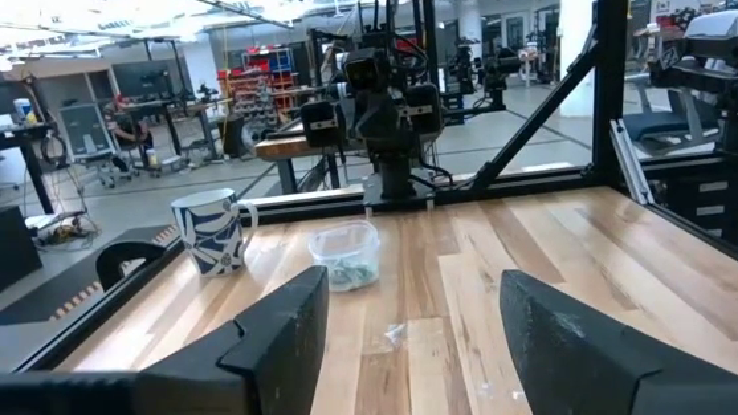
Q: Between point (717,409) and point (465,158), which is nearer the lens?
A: Point (717,409)
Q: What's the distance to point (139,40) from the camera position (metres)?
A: 4.61 m
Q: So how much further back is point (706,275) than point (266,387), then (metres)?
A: 0.36 m
